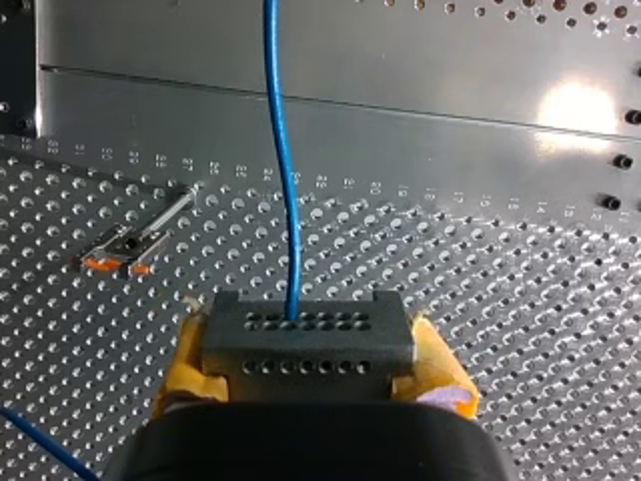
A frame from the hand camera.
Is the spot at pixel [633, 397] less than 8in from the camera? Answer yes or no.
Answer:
no
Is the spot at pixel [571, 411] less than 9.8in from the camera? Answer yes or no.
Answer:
no
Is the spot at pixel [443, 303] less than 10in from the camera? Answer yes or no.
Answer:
no
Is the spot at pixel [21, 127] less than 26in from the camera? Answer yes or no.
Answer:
yes
